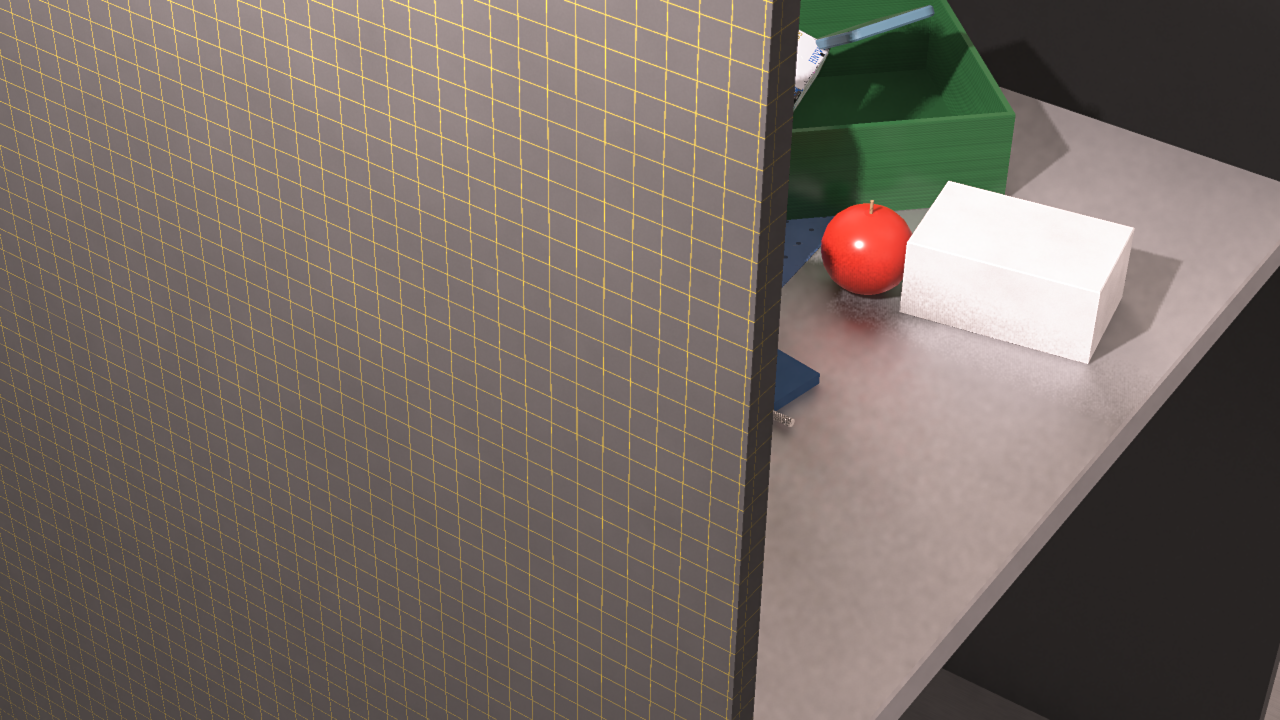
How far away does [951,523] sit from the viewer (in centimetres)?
135.5

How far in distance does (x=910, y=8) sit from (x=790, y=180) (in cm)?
24.3

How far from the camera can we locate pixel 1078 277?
146.3cm

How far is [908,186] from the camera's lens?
1.621m

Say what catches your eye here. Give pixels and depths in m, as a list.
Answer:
- phone (874,27): 1.580 m

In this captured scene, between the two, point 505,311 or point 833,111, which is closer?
point 505,311

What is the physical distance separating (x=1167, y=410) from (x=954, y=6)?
43.9 centimetres

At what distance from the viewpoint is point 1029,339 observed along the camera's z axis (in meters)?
1.495

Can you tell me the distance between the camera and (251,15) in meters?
0.967

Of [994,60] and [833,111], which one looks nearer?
[833,111]

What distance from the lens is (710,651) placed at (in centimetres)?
100.0

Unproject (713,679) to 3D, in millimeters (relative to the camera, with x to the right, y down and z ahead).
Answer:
(34, 146, 1009)

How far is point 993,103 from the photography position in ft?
5.356

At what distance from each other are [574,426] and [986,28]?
1.140 metres

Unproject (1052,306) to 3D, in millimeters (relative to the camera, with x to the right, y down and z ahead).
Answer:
(276, -36, 1472)

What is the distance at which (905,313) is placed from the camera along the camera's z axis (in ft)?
5.013

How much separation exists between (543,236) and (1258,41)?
43.63 inches
